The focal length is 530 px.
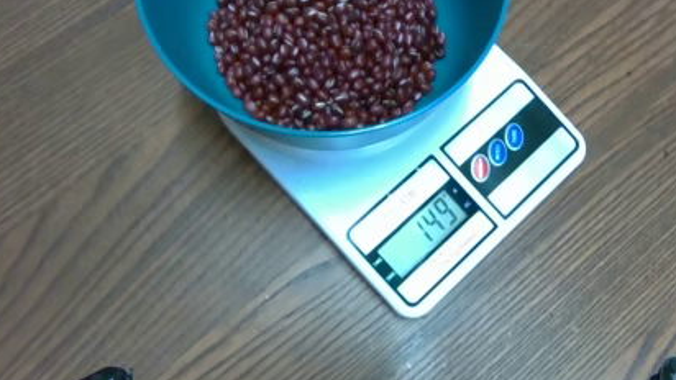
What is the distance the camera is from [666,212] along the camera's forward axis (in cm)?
30.4

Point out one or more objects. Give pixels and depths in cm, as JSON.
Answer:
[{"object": "bowl", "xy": [186, 13], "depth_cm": 27.9}, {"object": "scale", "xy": [438, 218], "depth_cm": 29.2}]

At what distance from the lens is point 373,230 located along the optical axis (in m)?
0.290

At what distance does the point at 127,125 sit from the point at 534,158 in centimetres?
24.2

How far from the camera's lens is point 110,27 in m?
0.355

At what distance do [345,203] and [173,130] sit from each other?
118 mm

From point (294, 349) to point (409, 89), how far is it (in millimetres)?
154

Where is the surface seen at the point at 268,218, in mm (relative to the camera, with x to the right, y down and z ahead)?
(-39, 17, 315)

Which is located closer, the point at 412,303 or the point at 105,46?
the point at 412,303

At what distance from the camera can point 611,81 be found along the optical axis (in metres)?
0.330

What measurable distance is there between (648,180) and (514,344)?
0.134 meters

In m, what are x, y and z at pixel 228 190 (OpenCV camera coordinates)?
(-0.062, 0.001, 0.321)

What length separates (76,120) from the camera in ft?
1.108

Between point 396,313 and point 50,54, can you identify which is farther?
point 50,54

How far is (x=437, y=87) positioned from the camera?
282 millimetres

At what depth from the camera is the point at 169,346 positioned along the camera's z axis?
297mm

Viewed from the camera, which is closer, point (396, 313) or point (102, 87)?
point (396, 313)

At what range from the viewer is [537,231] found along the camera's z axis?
12.01 inches
